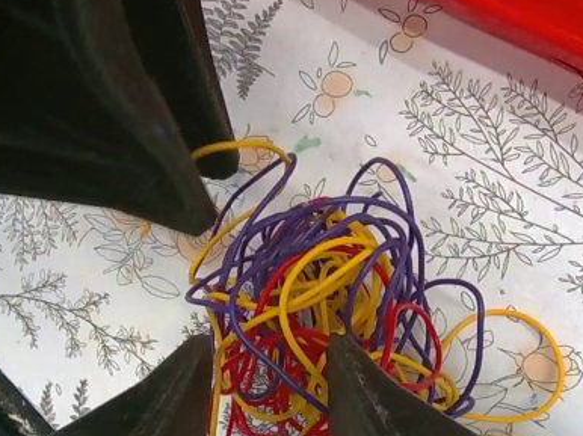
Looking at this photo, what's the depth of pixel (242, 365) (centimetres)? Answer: approximately 17.8 cm
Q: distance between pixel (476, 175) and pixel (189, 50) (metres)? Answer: approximately 0.117 m
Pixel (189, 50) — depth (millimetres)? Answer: approximately 156 mm
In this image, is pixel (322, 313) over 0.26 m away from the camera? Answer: no
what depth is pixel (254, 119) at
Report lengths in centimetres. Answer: approximately 25.5 cm
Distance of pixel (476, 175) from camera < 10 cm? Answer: no
